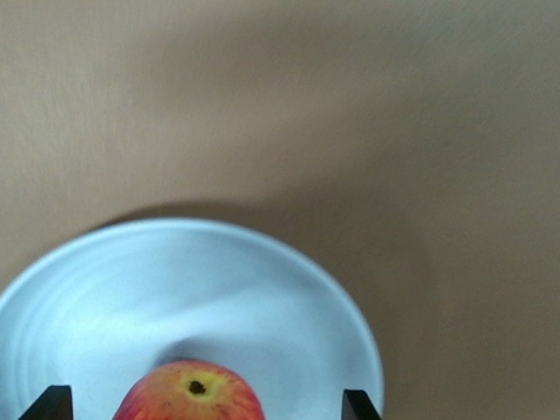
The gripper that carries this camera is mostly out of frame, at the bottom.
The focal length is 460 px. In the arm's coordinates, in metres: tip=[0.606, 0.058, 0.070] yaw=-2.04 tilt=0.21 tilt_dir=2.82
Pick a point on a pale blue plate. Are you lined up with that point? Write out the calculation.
Pale blue plate: pixel (139, 298)
Spot straight below the gripper: (211, 329)
Gap right in the image ≈ -0.034 m
Gap up in the image ≈ 0.019 m
Image right, in the arm's axes = (cos(yaw), sin(yaw)) = (cos(-2.04), sin(-2.04)) = (-0.452, -0.892)
Image up, in the arm's axes = (-sin(yaw), cos(yaw)) = (0.892, -0.452)
Move = gap right × image right + gap up × image up = -0.034 × (-0.452, -0.892) + 0.019 × (0.892, -0.452) = (0.032, 0.022) m
New position = tip + move = (0.606, 0.058) + (0.032, 0.022) = (0.638, 0.080) m
Length of the move = √(0.032² + 0.022²) = 0.039 m
Lined up (within 0.02 m)? 0.039 ≥ 0.02, so no
